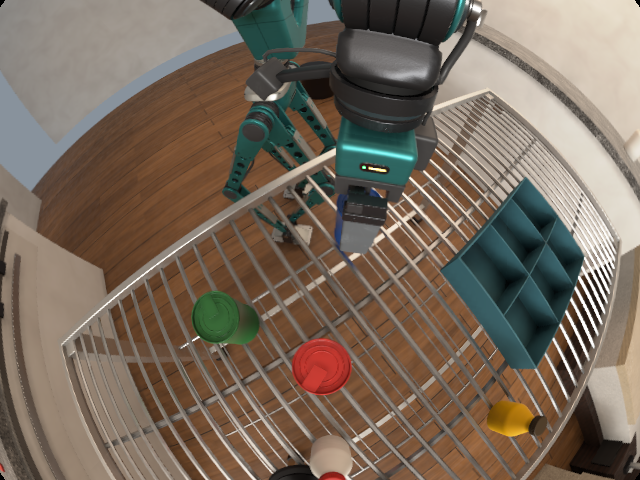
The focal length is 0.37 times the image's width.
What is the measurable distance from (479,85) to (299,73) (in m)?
1.480

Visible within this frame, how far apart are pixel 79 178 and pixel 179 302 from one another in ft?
7.281

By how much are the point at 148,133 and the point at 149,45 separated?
2497 millimetres

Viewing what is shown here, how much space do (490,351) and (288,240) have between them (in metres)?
1.266

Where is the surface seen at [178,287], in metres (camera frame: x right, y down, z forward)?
(-0.791, 0.265, 1.155)

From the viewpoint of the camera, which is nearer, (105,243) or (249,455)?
(249,455)

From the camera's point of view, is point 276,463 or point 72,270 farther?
point 72,270

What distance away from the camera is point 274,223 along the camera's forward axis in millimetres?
1068

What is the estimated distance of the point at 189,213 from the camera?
53.19 inches

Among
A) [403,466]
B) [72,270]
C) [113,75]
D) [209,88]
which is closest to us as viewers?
[403,466]

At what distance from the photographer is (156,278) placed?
117.5 cm

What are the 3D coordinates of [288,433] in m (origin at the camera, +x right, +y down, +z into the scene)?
(-0.148, 0.906, 0.854)

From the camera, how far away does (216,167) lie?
1500mm

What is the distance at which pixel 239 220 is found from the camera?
1.319m

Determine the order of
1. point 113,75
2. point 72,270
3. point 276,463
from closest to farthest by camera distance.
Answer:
point 276,463 < point 72,270 < point 113,75

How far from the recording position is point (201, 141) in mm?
1632

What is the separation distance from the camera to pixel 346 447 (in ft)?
0.633

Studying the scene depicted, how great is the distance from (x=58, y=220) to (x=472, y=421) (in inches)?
126.61

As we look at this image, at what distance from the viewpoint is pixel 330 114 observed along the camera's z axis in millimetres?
1705

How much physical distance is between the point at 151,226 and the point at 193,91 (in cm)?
173.1

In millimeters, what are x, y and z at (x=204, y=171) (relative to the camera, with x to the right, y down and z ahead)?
(-809, -480, 1491)

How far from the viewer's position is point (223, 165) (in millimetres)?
1505

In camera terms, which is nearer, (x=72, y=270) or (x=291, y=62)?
(x=291, y=62)
